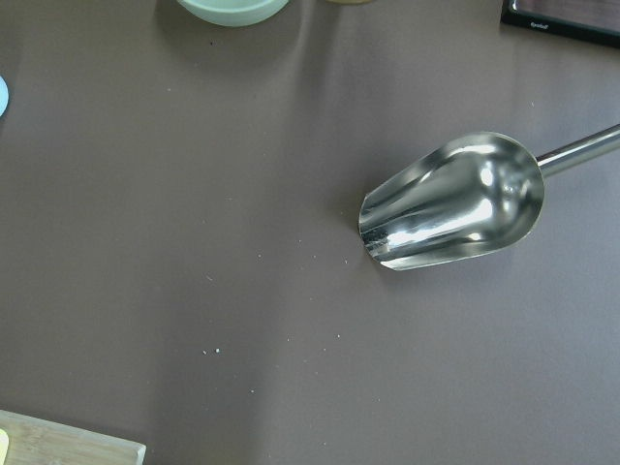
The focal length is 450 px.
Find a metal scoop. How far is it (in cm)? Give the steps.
Position in the image: (461, 203)
Edge pixels: (471, 134), (515, 241)
Span in the image = sqrt((515 - 471)^2 + (241 - 134)^2) = 116 px
Real span ≈ 9.4 cm
Depth = focal length * real span / span in the image = 450 * 9.4 / 116 = 36.5 cm
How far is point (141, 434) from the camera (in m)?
0.368
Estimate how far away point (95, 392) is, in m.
0.371
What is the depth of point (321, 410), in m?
0.374
